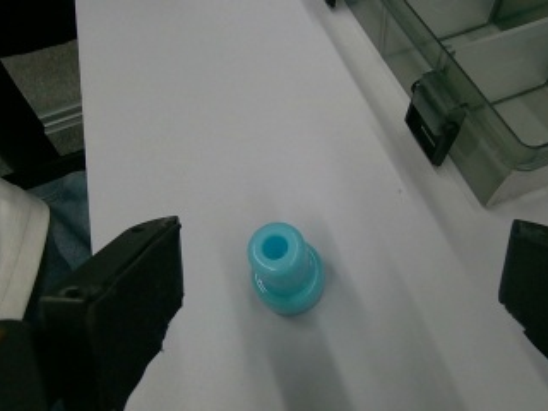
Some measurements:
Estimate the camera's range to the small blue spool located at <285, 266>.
0.109 metres.
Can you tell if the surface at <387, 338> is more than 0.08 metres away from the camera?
Yes.
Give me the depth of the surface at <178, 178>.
0.178 metres.
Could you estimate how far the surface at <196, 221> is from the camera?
0.166 metres.
